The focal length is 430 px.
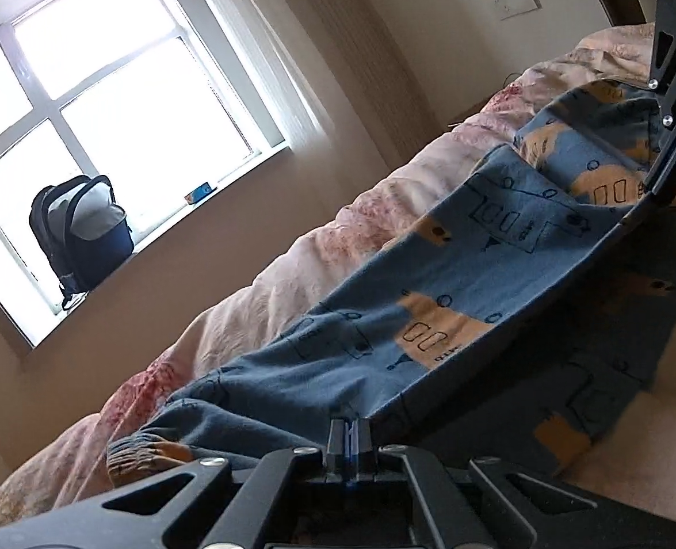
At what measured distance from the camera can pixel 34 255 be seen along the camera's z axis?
1480 millimetres

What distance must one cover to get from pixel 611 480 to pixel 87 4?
8.340 ft

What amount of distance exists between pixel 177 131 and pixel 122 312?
0.898 meters

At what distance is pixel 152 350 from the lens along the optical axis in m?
1.534

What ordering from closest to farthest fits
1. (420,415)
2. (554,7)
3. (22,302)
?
(420,415) → (554,7) → (22,302)

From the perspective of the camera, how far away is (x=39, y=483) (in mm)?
263

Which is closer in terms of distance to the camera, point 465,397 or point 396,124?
point 465,397

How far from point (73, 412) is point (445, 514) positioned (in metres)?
1.765

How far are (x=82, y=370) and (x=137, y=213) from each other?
0.730 metres

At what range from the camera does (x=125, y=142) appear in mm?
1736

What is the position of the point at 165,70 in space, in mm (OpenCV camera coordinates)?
(-829, -1008, 1806)

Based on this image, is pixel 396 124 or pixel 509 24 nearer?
pixel 509 24

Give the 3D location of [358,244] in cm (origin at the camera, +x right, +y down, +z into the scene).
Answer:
(1.7, -2.5, 36.1)

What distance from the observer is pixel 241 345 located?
1.035 ft

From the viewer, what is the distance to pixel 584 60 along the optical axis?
0.488 metres

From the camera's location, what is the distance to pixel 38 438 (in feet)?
4.319

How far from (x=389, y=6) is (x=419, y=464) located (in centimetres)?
180.0

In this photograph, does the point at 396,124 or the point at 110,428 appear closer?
the point at 110,428

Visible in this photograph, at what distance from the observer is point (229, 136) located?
1.946 m

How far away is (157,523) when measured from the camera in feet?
0.196

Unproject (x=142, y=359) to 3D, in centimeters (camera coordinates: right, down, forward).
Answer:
(-75.5, 31.1, 151.9)

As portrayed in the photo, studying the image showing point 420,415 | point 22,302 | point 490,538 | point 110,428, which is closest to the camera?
point 490,538

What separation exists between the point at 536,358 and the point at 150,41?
229.2 cm
